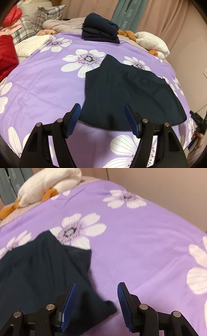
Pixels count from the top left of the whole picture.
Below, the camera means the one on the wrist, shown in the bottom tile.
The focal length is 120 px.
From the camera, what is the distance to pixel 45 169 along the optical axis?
0.531 meters

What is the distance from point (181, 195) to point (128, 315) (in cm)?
79.6

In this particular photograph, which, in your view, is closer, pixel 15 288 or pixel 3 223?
pixel 15 288

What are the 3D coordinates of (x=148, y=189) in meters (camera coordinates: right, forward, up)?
(0.376, 0.801, 0.515)

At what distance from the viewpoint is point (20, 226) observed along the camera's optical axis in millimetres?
503

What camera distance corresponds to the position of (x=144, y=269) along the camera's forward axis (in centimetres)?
20.7

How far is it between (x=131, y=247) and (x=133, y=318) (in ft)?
0.657

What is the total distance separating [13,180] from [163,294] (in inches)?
58.33

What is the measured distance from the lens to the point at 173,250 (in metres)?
0.224

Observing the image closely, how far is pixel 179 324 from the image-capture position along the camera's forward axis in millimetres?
54

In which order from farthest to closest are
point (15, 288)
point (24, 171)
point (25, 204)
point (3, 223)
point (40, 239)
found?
point (24, 171) → point (25, 204) → point (3, 223) → point (40, 239) → point (15, 288)

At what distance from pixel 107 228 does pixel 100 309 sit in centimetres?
23.4

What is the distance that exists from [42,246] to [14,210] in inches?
30.45

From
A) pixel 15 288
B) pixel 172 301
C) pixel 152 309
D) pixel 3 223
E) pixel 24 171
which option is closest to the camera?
pixel 152 309

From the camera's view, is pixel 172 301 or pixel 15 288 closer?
pixel 172 301

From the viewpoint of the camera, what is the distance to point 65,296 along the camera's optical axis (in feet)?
0.295

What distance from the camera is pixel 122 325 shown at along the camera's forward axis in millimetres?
142

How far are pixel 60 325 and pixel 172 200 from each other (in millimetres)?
875

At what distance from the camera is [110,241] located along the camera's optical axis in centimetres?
28.2

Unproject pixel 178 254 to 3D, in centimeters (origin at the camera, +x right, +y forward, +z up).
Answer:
(16.2, 21.4, -0.4)

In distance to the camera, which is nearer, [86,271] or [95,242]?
[86,271]

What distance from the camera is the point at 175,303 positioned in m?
0.146

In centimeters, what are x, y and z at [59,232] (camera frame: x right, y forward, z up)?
(-14.7, 37.1, 6.9)
